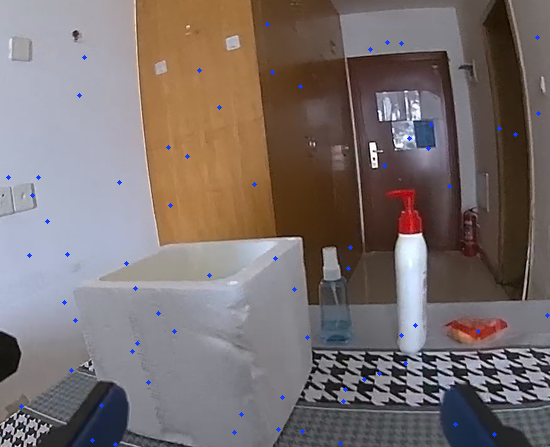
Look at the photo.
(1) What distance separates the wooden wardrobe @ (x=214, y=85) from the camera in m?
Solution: 1.56
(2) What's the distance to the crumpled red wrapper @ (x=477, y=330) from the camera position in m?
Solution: 0.43
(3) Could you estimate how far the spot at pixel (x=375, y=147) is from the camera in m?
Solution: 3.81
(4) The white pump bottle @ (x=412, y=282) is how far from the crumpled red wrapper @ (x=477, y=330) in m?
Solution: 0.11
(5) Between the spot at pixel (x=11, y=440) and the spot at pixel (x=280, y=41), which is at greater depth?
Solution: spot at pixel (x=280, y=41)
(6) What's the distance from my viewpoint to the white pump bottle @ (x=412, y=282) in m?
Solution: 0.43
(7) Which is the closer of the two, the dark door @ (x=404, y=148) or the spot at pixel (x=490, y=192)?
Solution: spot at pixel (x=490, y=192)
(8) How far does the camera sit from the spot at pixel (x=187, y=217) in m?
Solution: 1.72
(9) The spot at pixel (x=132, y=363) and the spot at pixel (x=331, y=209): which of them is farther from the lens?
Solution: spot at pixel (x=331, y=209)
